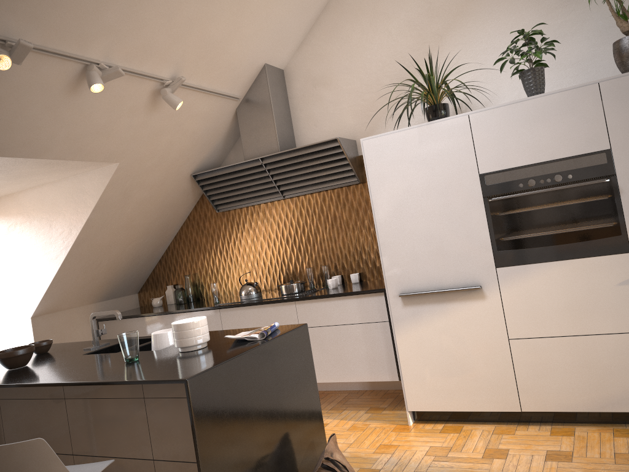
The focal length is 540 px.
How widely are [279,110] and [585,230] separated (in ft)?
8.75

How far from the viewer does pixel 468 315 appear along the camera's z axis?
3.50m

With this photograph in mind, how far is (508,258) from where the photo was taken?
11.1 ft

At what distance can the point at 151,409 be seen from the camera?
2.70 metres

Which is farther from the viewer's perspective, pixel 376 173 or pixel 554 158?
pixel 376 173

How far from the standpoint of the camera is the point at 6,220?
491 cm

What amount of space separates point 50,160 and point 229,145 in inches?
70.3

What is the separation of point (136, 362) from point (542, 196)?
247 centimetres

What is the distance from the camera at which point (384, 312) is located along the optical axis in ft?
13.0

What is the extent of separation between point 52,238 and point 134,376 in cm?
274

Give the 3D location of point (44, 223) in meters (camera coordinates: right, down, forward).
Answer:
(-2.32, 0.09, 4.67)

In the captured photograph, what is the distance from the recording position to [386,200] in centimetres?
373

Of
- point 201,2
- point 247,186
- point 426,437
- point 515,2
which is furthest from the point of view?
point 247,186

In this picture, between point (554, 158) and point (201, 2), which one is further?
point (201, 2)

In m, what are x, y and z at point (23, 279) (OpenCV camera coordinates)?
(-2.59, 0.59, 4.84)

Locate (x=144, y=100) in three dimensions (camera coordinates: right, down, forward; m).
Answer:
(-1.24, -0.82, 3.95)

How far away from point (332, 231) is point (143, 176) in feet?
5.51

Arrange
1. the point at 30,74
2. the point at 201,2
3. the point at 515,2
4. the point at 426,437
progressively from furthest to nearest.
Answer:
the point at 515,2 → the point at 201,2 → the point at 426,437 → the point at 30,74

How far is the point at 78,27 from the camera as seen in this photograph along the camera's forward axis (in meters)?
3.16

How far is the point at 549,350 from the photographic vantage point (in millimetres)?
3289

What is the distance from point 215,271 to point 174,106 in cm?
203

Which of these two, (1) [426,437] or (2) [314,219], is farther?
(2) [314,219]

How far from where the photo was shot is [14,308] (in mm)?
4909
